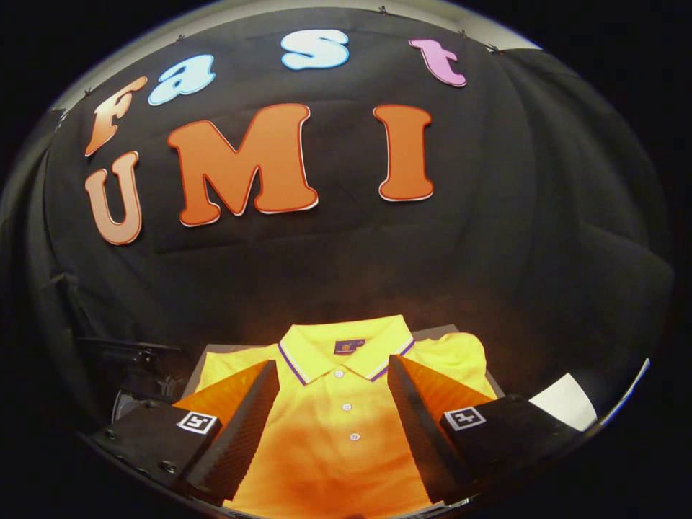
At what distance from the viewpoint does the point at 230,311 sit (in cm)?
65.8

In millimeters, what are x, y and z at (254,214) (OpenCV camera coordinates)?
(-226, -131, 550)

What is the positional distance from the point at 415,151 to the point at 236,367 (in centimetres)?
63.9

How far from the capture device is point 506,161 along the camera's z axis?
551mm

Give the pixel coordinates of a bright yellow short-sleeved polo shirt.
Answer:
(338, 447)

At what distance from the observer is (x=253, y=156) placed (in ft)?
1.586

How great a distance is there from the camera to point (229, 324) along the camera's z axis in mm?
678

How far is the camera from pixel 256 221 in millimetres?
559

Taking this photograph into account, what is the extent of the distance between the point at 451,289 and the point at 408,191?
38.2 cm

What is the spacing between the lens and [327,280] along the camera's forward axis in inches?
25.59

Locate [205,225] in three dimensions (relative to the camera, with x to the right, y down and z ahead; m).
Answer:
(-0.367, -0.106, 0.539)

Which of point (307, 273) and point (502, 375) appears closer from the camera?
point (307, 273)

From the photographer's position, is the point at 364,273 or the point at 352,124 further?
the point at 364,273

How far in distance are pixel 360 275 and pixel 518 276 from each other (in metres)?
0.621

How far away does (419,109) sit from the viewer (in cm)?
48.1

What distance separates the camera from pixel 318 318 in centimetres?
69.9

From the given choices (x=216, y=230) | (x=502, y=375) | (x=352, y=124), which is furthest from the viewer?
(x=502, y=375)

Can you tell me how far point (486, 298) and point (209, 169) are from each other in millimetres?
981
